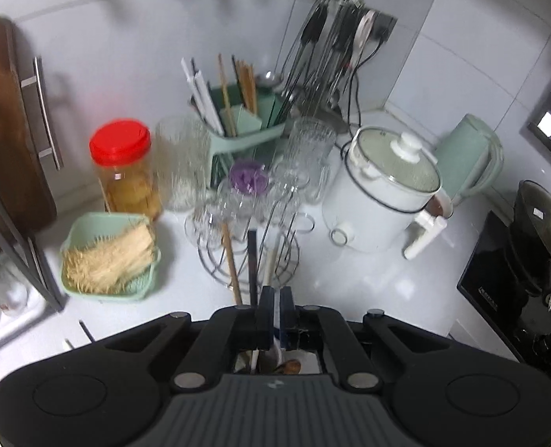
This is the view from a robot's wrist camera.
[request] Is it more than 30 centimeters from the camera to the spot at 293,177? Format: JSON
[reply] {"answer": true}
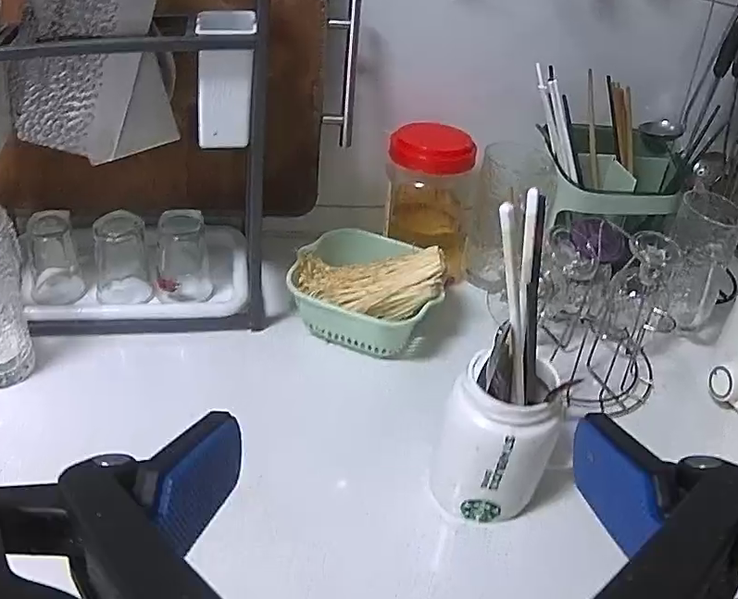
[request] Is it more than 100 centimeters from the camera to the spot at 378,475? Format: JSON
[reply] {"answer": false}
